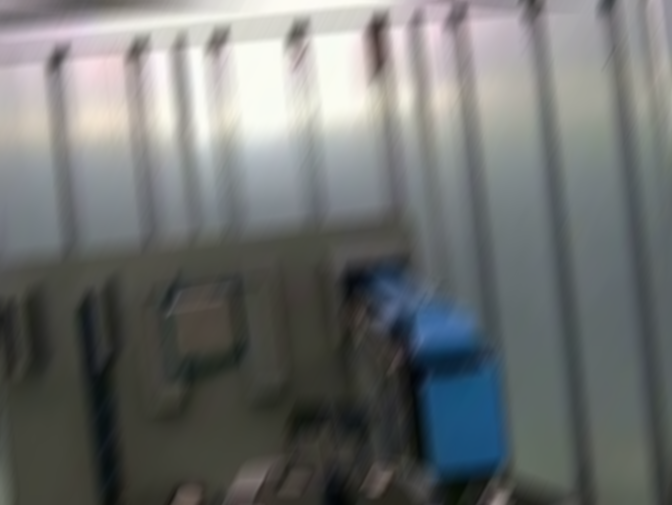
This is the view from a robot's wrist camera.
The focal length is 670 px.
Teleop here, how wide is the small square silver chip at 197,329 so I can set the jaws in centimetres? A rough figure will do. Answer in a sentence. A grasp on the small square silver chip at 197,329 requires a jaw opening of about 3cm.
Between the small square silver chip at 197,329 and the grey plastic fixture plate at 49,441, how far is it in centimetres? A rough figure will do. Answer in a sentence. The distance separating the grey plastic fixture plate at 49,441 and the small square silver chip at 197,329 is roughly 9cm.
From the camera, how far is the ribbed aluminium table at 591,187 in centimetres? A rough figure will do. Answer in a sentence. The ribbed aluminium table at 591,187 has a depth from the camera of 34cm.
